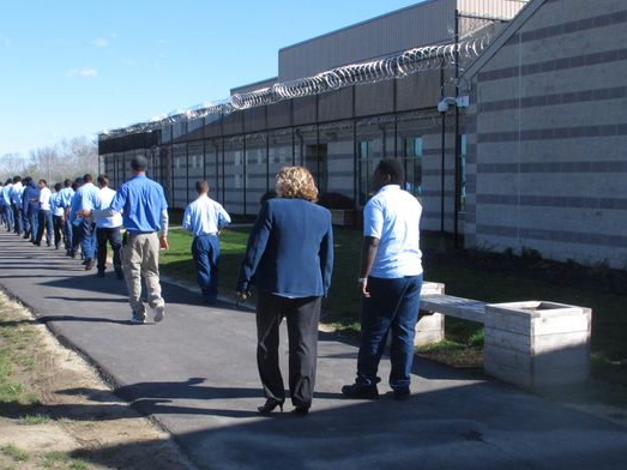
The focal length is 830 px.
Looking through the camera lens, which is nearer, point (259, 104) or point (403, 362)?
point (403, 362)

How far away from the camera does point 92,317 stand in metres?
10.1

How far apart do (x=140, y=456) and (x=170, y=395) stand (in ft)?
4.56

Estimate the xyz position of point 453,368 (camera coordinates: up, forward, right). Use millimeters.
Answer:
(-1189, 7465, 1247)

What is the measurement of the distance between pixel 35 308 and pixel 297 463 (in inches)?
271

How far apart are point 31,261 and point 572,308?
12.9 meters

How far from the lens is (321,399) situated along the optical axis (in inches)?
251

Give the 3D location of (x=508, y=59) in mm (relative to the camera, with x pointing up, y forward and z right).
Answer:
(3108, 14804, 3454)

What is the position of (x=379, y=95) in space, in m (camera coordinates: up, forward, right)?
(3.87, 23.08, 1.82)

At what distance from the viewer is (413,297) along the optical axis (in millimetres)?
6421

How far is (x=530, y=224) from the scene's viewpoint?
14417 millimetres

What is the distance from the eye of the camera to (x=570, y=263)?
13.4 m

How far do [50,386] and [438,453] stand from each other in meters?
3.41

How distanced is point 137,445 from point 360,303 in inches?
226

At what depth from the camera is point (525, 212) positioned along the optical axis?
572 inches

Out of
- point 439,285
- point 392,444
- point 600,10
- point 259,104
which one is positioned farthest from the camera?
point 259,104

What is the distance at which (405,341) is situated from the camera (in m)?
6.36

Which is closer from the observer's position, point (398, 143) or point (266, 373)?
point (266, 373)

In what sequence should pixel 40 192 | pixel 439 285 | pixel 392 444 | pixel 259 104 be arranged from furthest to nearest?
pixel 259 104, pixel 40 192, pixel 439 285, pixel 392 444

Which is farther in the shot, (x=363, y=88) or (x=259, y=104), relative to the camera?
(x=259, y=104)

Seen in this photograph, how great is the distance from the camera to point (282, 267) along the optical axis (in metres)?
5.81

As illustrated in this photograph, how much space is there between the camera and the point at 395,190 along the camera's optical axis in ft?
21.1

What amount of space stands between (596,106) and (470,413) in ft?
27.9
